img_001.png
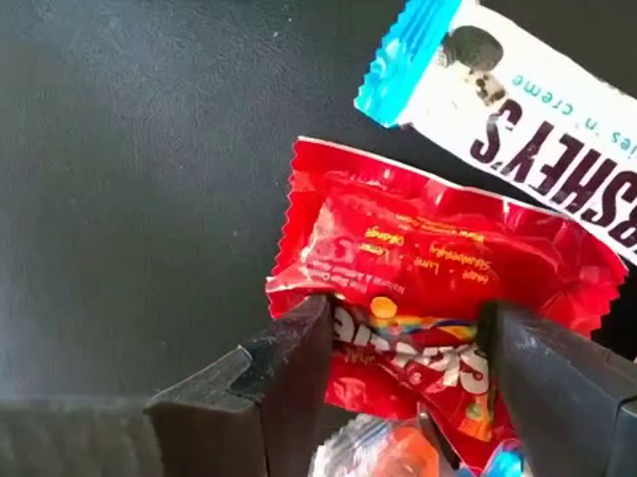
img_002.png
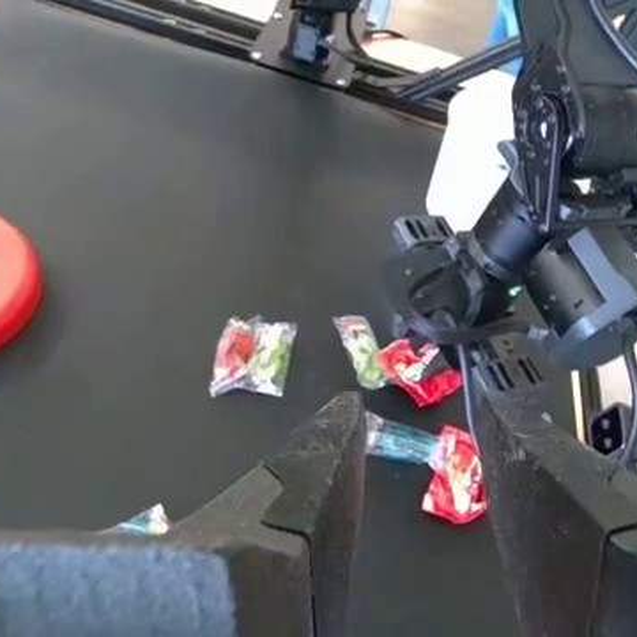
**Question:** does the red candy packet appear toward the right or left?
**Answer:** Right

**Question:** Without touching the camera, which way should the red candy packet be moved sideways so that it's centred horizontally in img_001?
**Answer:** Left

